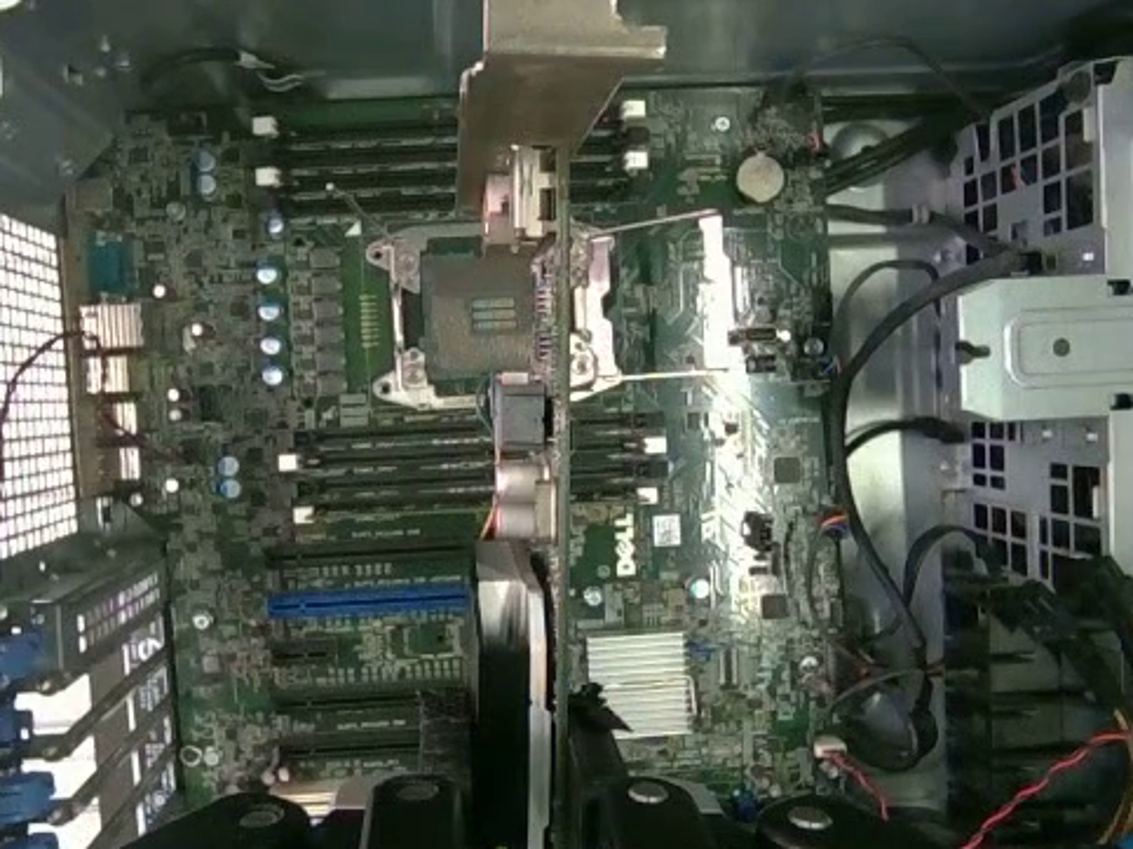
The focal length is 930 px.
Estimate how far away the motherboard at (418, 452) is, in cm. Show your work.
Real size: about 29.8 cm
Edges: (98, 463), (820, 439)
Apparent size = sqrt((820 - 98)^2 + (463 - 439)^2) = 722 px
Distance = focal length * real size / apparent size = 930 * 29.8 / 722 = 38.4 cm
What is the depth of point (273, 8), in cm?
28.0
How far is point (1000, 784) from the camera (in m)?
0.326
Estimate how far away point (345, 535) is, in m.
0.386
